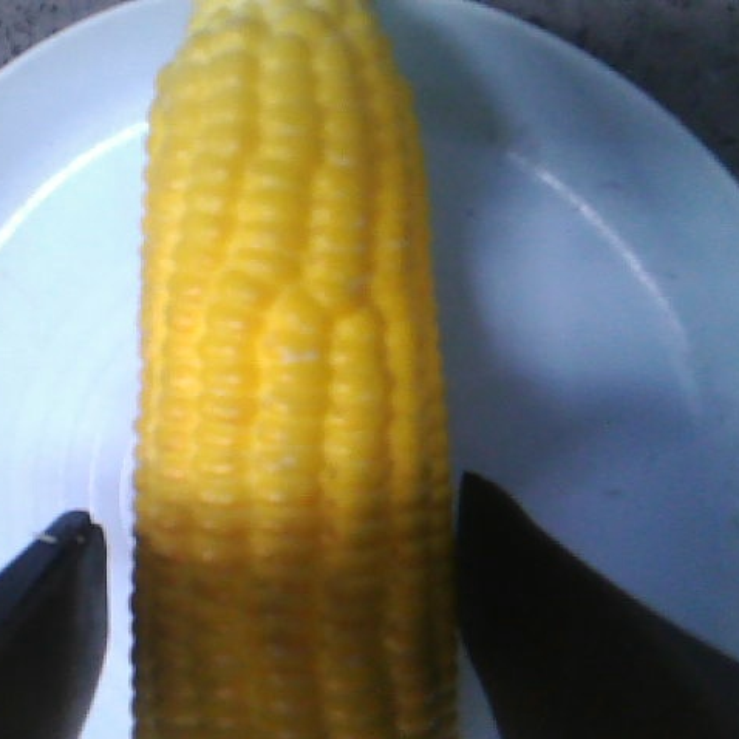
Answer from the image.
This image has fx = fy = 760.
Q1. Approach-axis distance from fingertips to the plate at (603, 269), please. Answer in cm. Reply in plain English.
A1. About 2.0 cm, forward only.

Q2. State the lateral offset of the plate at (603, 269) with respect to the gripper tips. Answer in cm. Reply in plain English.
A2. That's 4.9 cm right.

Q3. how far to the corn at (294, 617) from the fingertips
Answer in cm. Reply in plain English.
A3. approx 2.1 cm

